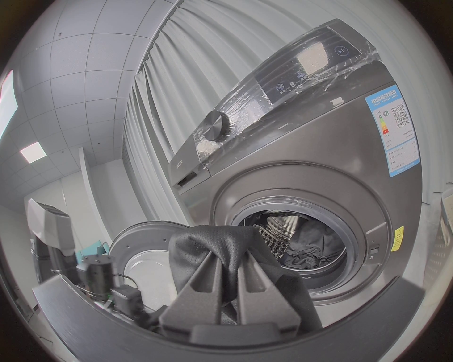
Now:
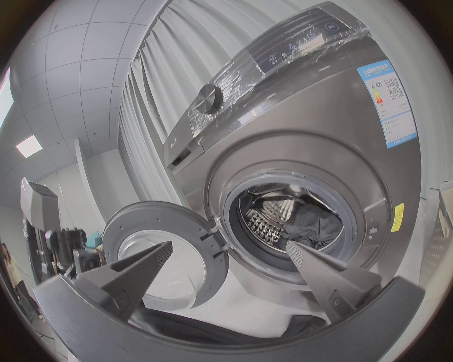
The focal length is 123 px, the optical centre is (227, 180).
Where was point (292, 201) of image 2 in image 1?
[296, 216]
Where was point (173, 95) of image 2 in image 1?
[177, 110]
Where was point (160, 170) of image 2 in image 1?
[164, 185]
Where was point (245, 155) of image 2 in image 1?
[252, 182]
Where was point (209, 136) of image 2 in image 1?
[215, 162]
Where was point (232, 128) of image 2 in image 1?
[239, 156]
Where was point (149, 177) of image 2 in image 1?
[153, 189]
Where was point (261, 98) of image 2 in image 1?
[267, 129]
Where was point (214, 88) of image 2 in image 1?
[221, 115]
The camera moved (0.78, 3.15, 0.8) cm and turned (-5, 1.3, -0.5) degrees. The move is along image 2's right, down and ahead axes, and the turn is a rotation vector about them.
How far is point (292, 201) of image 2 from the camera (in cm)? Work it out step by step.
In image 1: (296, 216)
Lens distortion: too large to triangulate
Depth ≈ 50.0 cm
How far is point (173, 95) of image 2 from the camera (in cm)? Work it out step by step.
In image 1: (177, 110)
Lens distortion: too large to triangulate
Depth ≈ 97.7 cm
